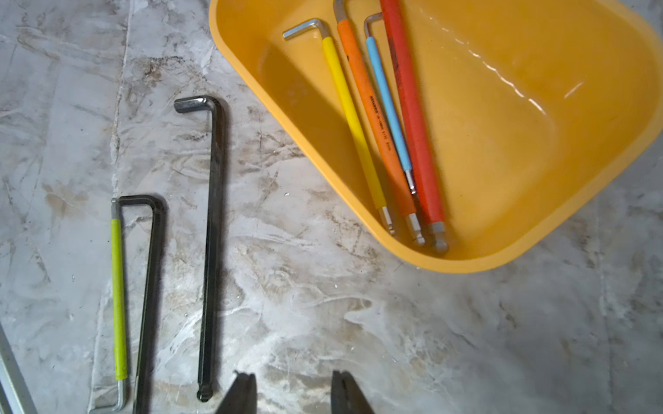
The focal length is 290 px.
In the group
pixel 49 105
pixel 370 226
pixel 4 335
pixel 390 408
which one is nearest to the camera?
pixel 370 226

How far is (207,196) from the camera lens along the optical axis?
23.5cm

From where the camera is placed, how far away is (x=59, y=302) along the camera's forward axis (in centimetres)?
22.3

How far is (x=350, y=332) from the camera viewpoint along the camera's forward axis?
20.2 cm

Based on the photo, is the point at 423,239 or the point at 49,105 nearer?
the point at 423,239

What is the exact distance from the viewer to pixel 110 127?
0.259 m

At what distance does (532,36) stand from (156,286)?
319 millimetres

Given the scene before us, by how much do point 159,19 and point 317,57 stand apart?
174 millimetres

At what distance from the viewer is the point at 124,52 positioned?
0.278 metres

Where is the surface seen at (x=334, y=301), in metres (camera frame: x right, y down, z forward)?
(0.001, 0.063, 0.208)

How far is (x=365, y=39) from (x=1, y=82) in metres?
0.394

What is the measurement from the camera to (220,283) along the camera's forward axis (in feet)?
0.711

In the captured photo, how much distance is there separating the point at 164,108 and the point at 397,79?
20.6 cm

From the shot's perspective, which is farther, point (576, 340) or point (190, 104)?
point (190, 104)

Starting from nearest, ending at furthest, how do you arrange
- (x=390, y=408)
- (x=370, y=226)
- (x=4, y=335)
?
(x=370, y=226), (x=390, y=408), (x=4, y=335)

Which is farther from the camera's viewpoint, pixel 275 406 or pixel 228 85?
pixel 228 85

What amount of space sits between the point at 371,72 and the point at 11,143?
36.6 centimetres

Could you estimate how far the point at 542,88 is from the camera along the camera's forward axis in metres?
0.223

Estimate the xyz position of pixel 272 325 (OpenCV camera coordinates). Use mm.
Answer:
(-44, 82, 207)

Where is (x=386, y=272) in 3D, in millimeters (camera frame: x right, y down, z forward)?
(38, 43, 210)

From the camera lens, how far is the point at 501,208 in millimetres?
208

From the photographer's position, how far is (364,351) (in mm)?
199

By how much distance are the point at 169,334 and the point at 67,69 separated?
28.3 cm
